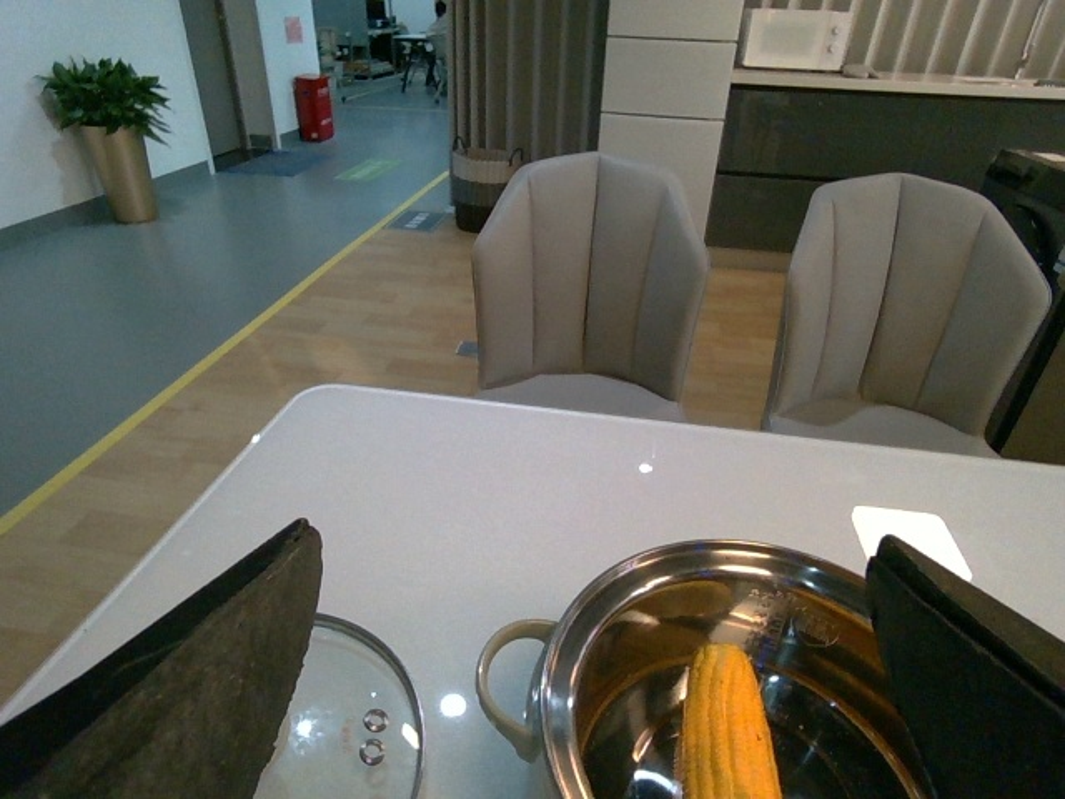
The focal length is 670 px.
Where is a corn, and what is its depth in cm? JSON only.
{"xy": [726, 761], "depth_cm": 29.2}
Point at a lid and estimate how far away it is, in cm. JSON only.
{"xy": [353, 733], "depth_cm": 45.8}
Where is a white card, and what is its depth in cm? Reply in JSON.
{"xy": [922, 531], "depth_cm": 66.0}
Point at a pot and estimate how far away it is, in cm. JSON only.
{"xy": [596, 733], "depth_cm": 39.2}
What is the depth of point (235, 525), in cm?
64.5
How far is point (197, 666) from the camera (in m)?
0.069
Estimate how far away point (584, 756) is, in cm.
37.0
